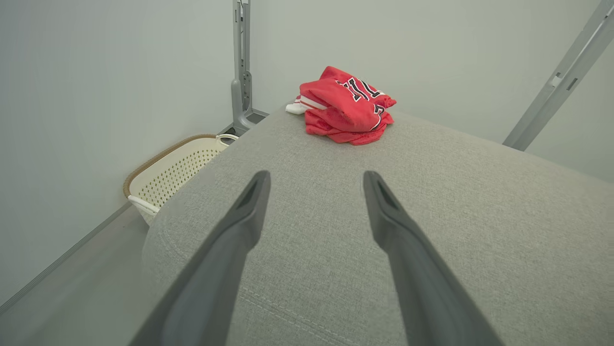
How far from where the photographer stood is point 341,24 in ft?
2.478

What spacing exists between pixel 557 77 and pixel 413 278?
3.012 feet

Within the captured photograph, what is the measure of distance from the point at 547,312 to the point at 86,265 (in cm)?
79.1

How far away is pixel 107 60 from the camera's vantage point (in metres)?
0.421

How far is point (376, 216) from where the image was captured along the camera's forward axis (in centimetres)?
8.7

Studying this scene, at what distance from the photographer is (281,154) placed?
1.159 feet

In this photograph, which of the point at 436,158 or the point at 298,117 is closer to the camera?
the point at 436,158

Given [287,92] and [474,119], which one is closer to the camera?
[474,119]

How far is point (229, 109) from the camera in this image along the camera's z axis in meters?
0.875

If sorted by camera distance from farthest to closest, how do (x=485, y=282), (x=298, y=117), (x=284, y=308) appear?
(x=298, y=117) > (x=485, y=282) > (x=284, y=308)

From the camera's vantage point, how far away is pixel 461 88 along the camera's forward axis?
0.726 m

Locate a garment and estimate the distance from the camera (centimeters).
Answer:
(346, 106), 34.5 centimeters

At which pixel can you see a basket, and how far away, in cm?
(172, 173), 63.5 cm

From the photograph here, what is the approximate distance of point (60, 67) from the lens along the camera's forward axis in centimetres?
35.4

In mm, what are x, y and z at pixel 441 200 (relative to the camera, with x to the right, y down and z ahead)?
(180, 46, 311)

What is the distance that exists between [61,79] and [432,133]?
0.666 metres

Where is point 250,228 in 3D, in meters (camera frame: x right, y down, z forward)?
(-0.019, 0.022, 0.081)

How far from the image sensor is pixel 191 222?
0.863 ft

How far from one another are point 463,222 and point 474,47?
0.630m
